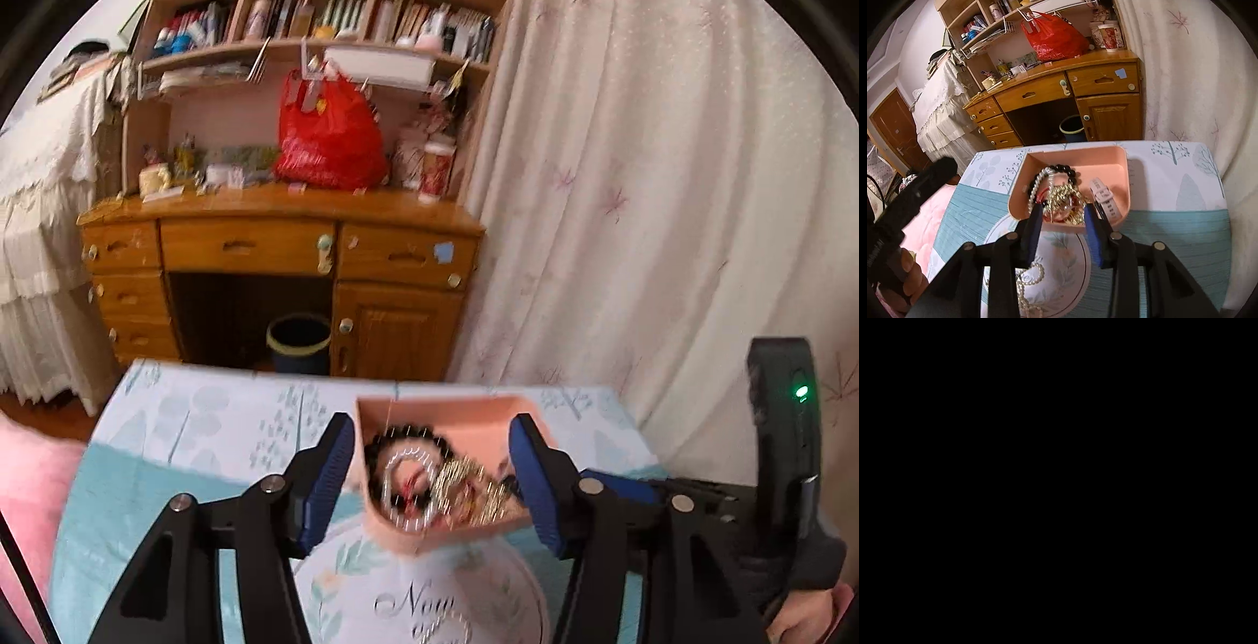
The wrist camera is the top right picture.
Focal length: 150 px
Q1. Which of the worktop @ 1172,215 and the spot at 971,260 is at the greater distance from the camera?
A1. worktop @ 1172,215

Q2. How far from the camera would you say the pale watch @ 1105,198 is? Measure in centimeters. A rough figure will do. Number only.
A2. 16

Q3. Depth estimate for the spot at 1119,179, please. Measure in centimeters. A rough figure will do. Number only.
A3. 23

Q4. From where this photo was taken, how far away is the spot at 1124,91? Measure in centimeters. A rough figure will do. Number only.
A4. 60

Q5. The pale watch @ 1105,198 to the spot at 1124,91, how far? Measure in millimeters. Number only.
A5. 641

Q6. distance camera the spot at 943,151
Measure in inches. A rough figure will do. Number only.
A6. 51

